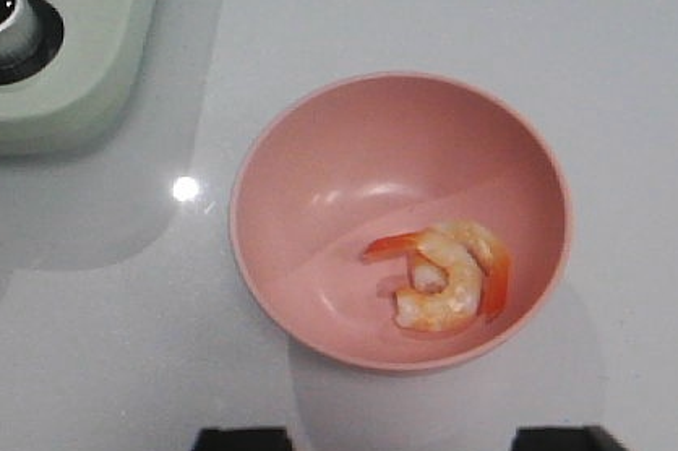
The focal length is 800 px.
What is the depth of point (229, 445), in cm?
10.5
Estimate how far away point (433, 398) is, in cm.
34.3
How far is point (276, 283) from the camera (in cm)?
33.5
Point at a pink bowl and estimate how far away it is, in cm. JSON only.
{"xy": [377, 154], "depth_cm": 36.6}
